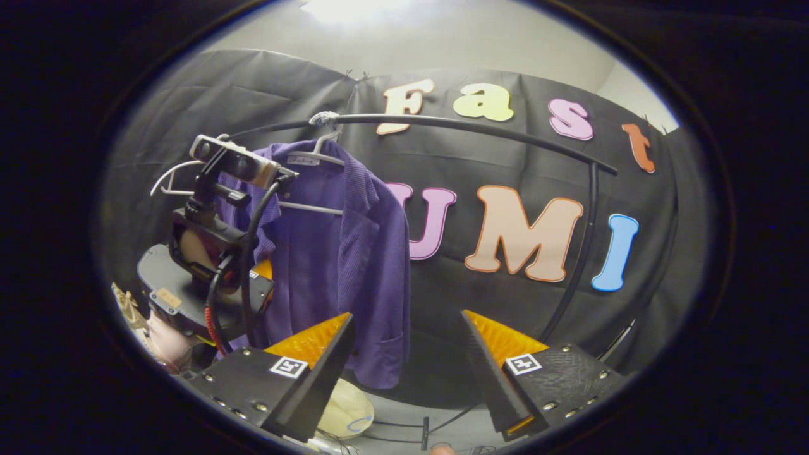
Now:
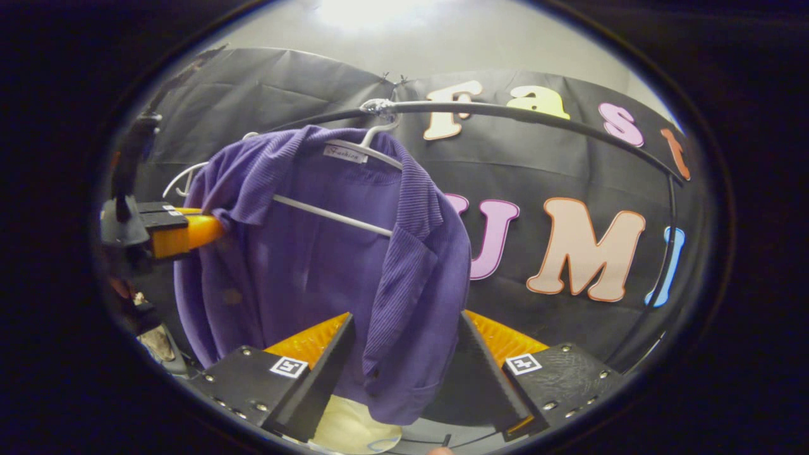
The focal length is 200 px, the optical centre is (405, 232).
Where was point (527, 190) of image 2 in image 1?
[465, 179]
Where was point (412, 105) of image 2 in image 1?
[351, 117]
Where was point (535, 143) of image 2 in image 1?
[476, 137]
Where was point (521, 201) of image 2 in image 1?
[458, 189]
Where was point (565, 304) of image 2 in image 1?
[504, 282]
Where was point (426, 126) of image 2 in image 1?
[379, 122]
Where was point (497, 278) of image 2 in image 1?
[439, 257]
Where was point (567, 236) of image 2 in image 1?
[500, 219]
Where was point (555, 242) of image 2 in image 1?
[488, 225]
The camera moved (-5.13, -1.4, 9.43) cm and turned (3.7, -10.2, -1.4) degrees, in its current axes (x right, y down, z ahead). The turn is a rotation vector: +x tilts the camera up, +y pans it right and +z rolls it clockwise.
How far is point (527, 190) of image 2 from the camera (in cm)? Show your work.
In image 1: (465, 179)
Lens distortion: too large to triangulate
Depth by eye ≈ 51.1 cm
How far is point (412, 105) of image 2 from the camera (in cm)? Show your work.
In image 1: (351, 117)
Lens distortion: too large to triangulate
Depth by eye ≈ 21.1 cm
